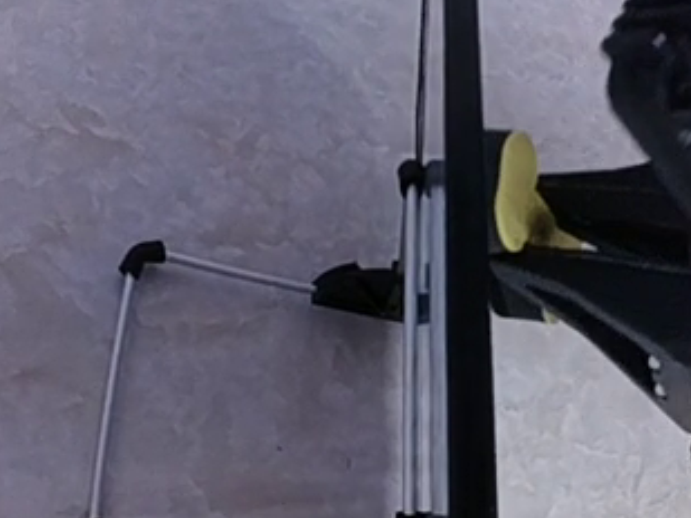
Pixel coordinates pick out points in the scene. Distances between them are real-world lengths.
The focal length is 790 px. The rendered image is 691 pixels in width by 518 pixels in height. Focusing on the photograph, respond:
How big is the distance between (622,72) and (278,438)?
11.69 inches

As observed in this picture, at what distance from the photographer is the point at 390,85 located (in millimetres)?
525

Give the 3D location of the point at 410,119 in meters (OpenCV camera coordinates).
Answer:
(0.042, -0.093, 0.519)

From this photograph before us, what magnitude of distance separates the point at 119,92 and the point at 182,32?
0.211ft

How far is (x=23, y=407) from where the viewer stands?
33.6 centimetres

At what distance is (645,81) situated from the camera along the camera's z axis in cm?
12.1

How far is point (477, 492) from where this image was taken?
0.300 ft

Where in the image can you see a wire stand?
(112, 411)

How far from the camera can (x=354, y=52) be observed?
20.67 inches

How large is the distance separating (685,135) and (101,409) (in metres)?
0.30

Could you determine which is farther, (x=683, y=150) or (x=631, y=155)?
(x=631, y=155)

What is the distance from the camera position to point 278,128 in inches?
18.44

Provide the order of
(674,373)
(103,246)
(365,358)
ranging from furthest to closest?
(365,358) → (103,246) → (674,373)

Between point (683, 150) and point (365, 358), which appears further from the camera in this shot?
point (365, 358)

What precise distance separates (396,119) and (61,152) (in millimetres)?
220

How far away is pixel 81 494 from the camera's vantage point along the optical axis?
0.33 m

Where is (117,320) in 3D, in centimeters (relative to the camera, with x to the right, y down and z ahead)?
(-11.1, 3.0, 37.4)

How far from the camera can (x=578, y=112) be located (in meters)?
0.60
